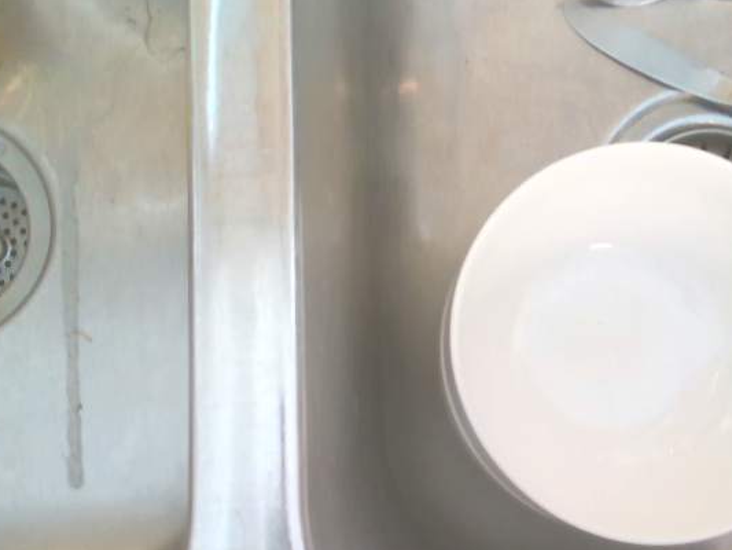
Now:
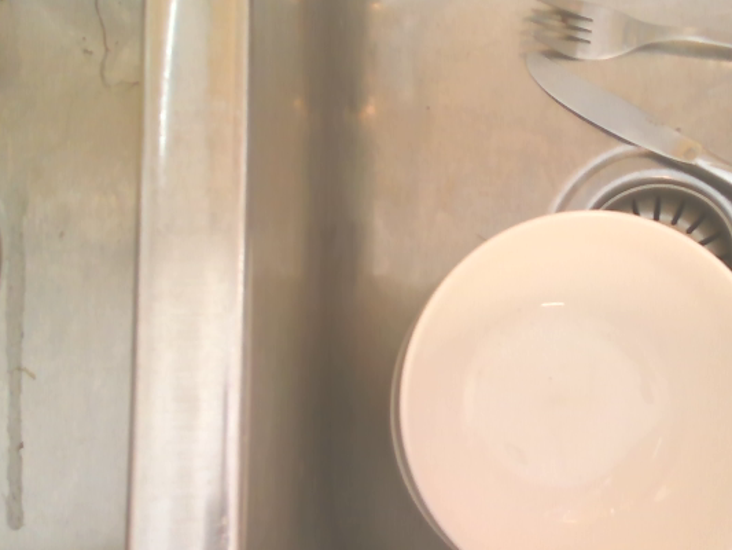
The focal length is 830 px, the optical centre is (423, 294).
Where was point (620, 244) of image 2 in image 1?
[667, 175]
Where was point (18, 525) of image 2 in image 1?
[79, 484]
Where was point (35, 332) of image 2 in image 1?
[90, 295]
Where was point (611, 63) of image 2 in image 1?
[651, 8]
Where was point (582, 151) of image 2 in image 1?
[625, 99]
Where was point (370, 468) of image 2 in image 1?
[420, 421]
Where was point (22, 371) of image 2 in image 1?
[79, 335]
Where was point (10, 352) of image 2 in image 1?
[66, 316]
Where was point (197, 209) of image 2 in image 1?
[248, 125]
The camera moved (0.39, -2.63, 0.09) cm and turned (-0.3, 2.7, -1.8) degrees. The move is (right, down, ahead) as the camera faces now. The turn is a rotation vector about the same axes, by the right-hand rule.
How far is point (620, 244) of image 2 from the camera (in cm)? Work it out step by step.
Match in image 1: (667, 175)
Lens distortion: small
With the camera's turn undone = (667, 175) rotated by (0.3, -2.7, 1.8) degrees = (629, 179)
Shift in y = 179 − 244 = -65 px
Pixels from centre = 179 − 294 = -115 px
Depth = (focal length × move down − pixels from centre × move ahead) / shift = (830 × (-2.63) − (-115) × 0.09) / (-65) = (-2182.9 − (-10.35)) / (-65) = -2172.55 / (-65) = 33.4 cm
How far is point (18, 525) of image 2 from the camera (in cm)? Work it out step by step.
Match in image 1: (79, 484)
Lens distortion: small
With the camera's turn undone = (79, 484) rotated by (0.3, -2.7, 1.8) degrees = (27, 472)
Shift in y = 472 − 525 = -53 px
Pixels from centre = 472 − 294 = 178 px
Depth = (focal length × move down − pixels from centre × move ahead) / shift = (830 × (-2.63) − 178 × 0.09) / (-53) = (-2182.9 − 16.02) / (-53) = -2198.92 / (-53) = 41.5 cm
